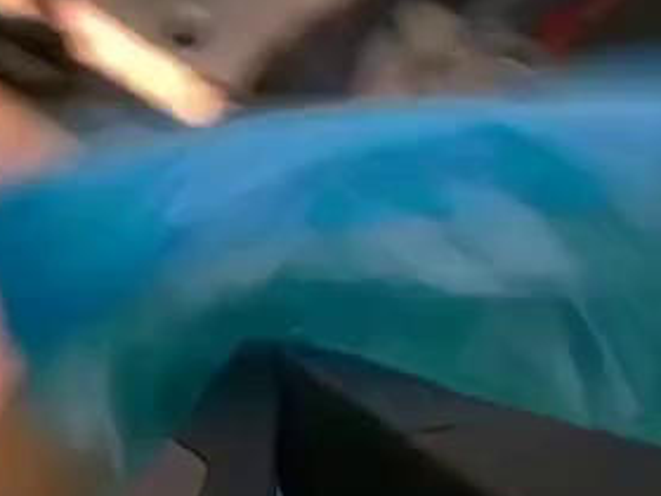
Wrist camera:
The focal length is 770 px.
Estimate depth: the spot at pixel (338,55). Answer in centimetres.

Depth: 53.4 centimetres.

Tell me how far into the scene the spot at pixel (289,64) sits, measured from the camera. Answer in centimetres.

53.3 centimetres or so.

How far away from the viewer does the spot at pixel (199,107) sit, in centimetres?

The spot at pixel (199,107) sits about 68.9 centimetres away.

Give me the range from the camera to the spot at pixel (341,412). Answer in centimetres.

Its depth is about 8.1 centimetres.

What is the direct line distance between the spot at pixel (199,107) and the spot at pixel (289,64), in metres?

It's about 0.180 metres.

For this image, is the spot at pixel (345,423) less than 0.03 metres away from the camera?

no

